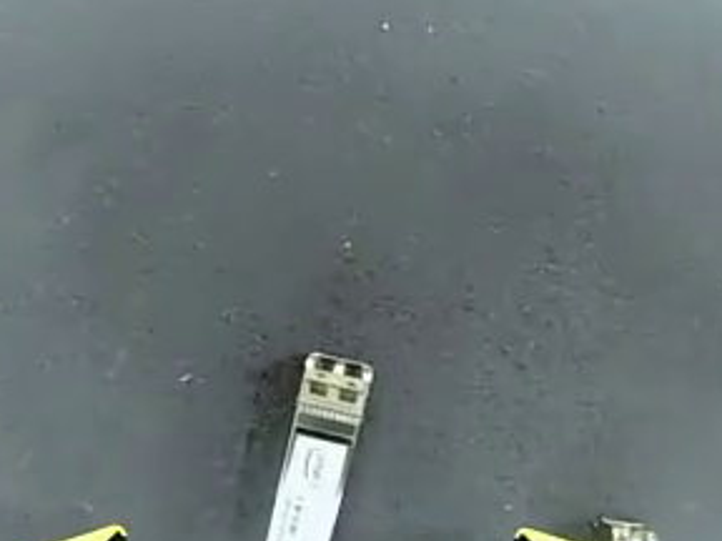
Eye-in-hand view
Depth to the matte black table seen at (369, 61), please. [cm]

approximately 12.9 centimetres

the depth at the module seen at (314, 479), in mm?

approximately 108 millimetres

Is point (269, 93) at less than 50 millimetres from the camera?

no

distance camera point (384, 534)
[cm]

approximately 11.2 centimetres

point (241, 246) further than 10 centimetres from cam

yes

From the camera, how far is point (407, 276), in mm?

approximately 121 millimetres

